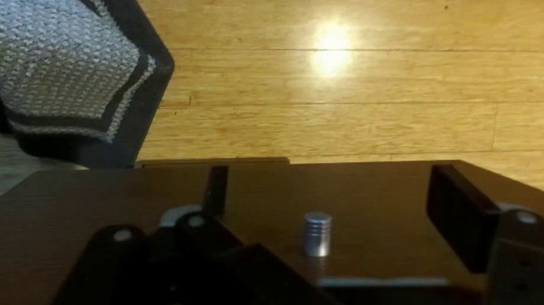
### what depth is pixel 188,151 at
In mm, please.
~1095 millimetres

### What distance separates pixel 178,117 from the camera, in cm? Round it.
~107 centimetres

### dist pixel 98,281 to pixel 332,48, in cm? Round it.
~107 centimetres

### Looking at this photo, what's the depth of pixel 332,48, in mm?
~1106 millimetres

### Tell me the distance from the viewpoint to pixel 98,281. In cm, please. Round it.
~9 centimetres

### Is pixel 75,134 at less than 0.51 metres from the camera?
no

